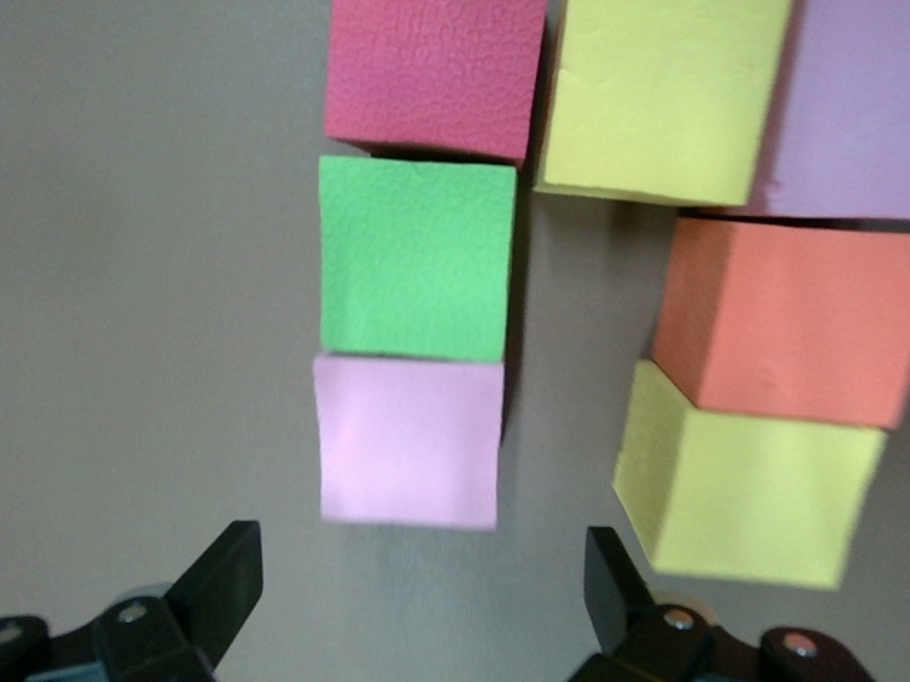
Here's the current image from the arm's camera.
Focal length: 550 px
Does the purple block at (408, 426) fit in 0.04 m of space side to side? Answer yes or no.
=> No
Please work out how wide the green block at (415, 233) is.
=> 0.057 m
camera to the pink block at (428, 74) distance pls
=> 0.157 m
